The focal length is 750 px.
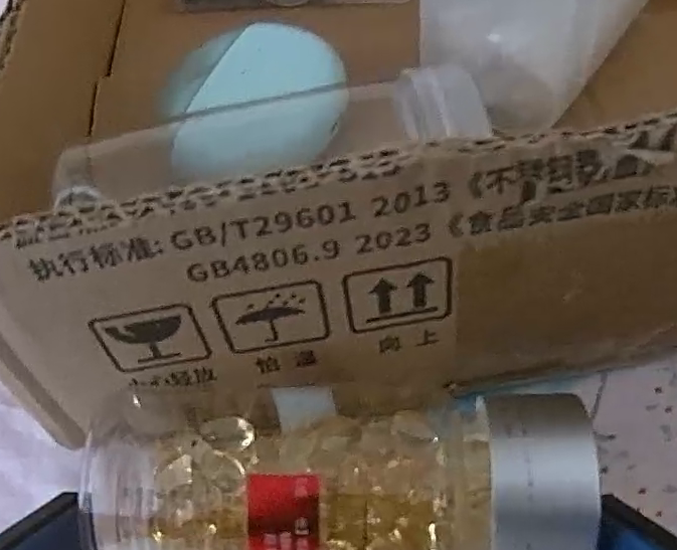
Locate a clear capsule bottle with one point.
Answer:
(306, 512)

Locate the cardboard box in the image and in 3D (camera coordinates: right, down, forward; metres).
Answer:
[548,272], at (0.040, -0.001, 0.139)

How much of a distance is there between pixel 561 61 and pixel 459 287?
0.247 feet

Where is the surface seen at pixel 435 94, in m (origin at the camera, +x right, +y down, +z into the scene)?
(0.019, -0.036, 0.145)

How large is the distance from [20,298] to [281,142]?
0.059 meters

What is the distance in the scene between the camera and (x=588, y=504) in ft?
0.382

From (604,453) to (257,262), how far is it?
9.4 cm

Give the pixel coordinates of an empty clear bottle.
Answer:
(268, 131)

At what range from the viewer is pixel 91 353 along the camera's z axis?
0.140m

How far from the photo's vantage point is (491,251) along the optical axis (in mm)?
132

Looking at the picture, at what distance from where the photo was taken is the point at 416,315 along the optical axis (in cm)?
14.4

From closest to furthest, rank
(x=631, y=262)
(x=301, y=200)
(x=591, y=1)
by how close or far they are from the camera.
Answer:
1. (x=301, y=200)
2. (x=631, y=262)
3. (x=591, y=1)

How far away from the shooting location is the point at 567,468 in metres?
0.119

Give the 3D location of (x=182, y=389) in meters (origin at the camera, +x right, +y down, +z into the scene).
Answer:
(-0.033, 0.024, 0.154)

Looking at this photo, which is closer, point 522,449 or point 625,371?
point 522,449

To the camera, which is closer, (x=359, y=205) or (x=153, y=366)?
(x=359, y=205)

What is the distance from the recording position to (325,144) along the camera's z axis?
5.72 inches

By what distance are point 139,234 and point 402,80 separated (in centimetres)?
6.5

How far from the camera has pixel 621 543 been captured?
0.366 ft

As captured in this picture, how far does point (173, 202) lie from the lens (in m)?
0.115
